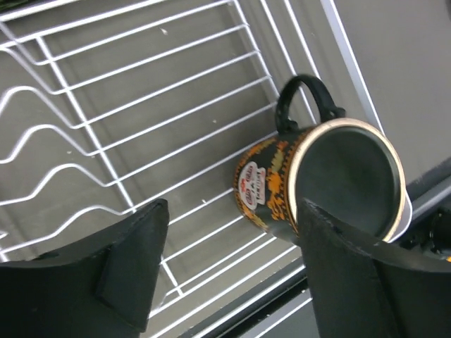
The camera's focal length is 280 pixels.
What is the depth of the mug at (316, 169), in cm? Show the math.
True span: about 12.2 cm
Edges: (266, 139), (400, 220)
Span in the image = sqrt((400 - 266)^2 + (220 - 139)^2) = 157 px
Depth = focal length * true span / span in the image = 280 * 12.2 / 157 = 21.8 cm
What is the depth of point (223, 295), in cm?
31.3
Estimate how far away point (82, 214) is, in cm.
26.7
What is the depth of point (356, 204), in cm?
20.4
